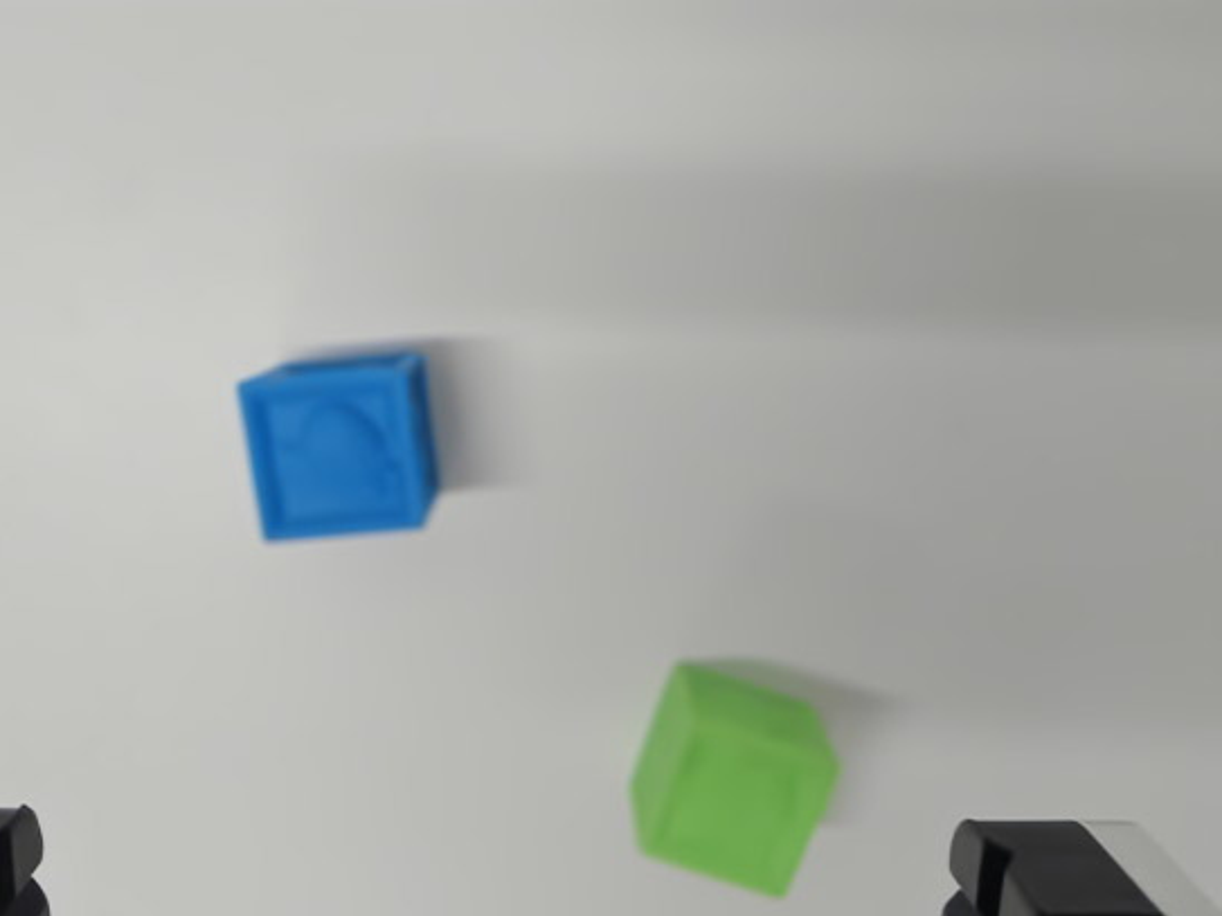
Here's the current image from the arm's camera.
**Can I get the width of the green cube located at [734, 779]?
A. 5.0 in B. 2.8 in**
B

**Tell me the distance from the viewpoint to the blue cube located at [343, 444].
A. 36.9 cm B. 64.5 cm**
A

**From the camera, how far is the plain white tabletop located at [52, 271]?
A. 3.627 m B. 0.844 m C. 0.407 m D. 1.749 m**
C

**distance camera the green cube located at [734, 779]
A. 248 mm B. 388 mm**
B

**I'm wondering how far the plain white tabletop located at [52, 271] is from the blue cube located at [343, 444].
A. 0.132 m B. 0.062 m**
A

